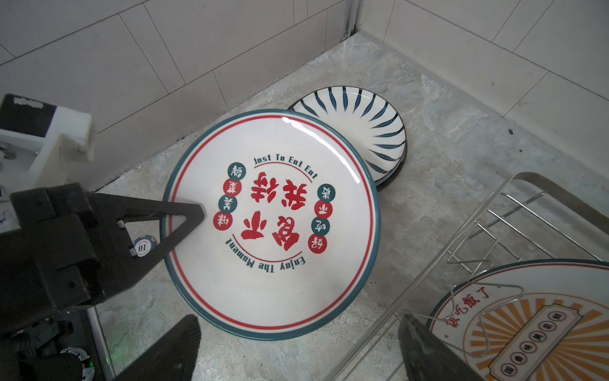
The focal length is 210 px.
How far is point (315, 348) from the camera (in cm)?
27.1
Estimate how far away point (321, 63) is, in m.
0.496
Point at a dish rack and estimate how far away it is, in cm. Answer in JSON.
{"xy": [525, 230], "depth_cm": 31.4}
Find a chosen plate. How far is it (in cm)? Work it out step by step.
Position in the image: (271, 266)
Endpoints: (197, 227), (380, 221)
Apparent size = √((380 − 197)² + (227 − 221)²) = 183 px
Real size ≈ 18.3 cm
Depth = focal length × real size / apparent size = 210 × 18.3 / 183 = 21.0 cm
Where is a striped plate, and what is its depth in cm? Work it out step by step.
Position in the image: (356, 111)
Endpoints: (320, 88), (402, 162)
Apparent size = √((402 − 320)² + (162 − 88)²) = 110 px
Real size ≈ 19.8 cm
Depth = focal length × real size / apparent size = 210 × 19.8 / 110 = 37.8 cm
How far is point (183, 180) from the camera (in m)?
0.222
